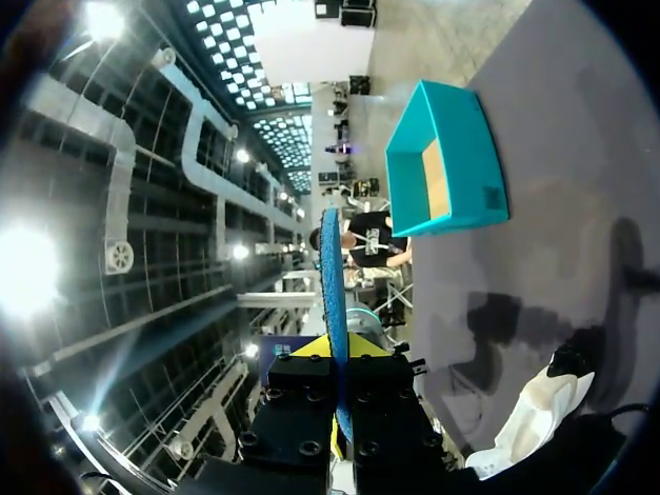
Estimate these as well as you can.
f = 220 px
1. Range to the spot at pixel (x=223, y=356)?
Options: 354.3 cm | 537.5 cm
537.5 cm
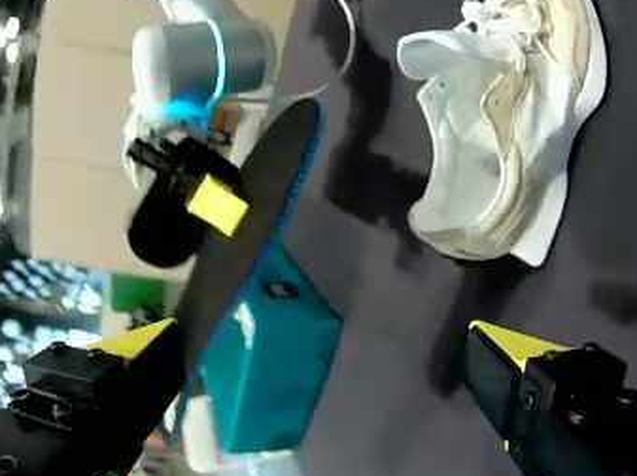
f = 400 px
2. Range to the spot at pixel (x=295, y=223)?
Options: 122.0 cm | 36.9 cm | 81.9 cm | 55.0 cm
81.9 cm
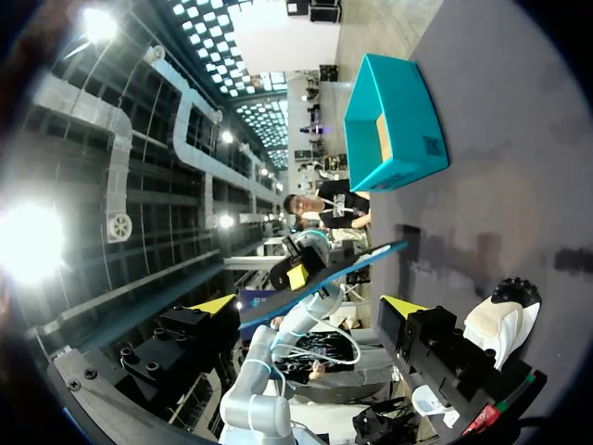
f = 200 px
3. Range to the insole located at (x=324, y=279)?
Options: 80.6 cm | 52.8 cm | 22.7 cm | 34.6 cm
22.7 cm
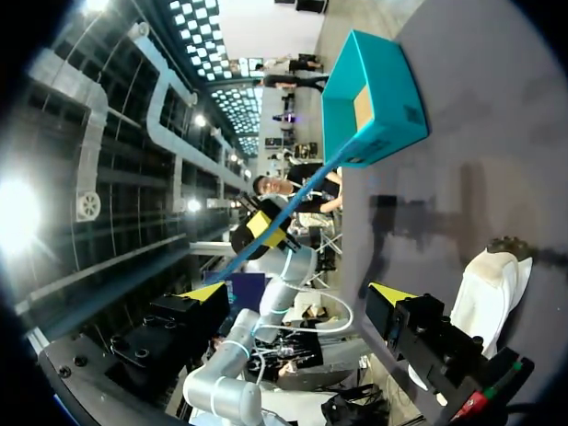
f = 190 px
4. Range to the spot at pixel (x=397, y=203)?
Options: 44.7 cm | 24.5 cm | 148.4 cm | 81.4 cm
44.7 cm
